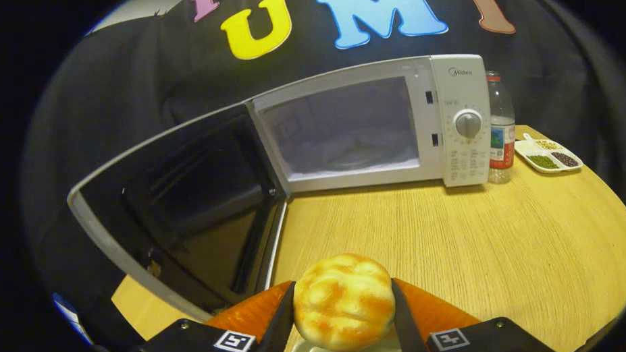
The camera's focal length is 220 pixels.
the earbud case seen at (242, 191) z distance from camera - Earbud case not found.
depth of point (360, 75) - 26 centimetres.
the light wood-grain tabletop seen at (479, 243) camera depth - 21 centimetres.
